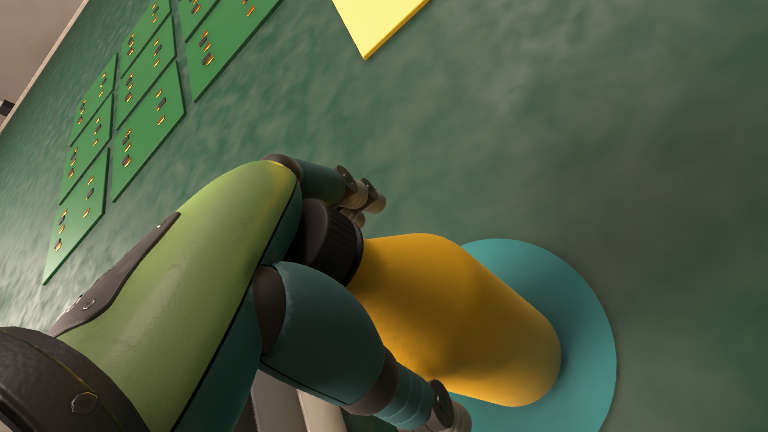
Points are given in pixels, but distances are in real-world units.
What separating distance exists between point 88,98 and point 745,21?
1.703 meters

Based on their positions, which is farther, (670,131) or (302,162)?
(670,131)

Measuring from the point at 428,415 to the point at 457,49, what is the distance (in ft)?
1.201

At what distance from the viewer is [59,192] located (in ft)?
3.837

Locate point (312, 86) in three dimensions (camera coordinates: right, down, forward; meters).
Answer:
(-0.099, -0.180, 0.543)

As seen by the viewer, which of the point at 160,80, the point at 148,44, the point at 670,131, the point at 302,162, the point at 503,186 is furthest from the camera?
the point at 148,44

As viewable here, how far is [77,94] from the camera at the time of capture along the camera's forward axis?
1550mm

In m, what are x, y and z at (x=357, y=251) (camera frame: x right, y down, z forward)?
(-0.009, 0.012, 0.135)

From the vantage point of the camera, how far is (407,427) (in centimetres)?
13.4

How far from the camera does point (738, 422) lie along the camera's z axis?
0.644 feet

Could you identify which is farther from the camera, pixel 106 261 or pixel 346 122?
pixel 106 261

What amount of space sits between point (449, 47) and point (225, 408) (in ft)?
1.348

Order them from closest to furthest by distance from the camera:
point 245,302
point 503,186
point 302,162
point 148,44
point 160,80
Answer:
1. point 245,302
2. point 302,162
3. point 503,186
4. point 160,80
5. point 148,44

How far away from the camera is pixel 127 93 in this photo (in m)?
1.078

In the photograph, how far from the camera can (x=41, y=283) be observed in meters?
0.959

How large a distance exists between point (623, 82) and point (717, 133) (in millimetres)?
73

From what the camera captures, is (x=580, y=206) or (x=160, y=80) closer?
(x=580, y=206)

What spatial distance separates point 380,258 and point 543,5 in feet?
1.089

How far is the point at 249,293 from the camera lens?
9.0 centimetres

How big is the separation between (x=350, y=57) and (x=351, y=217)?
35.9cm

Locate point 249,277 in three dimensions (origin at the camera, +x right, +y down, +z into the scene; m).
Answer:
(-0.032, 0.015, 0.092)

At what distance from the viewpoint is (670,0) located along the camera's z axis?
0.291 metres

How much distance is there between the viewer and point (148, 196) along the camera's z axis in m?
0.752
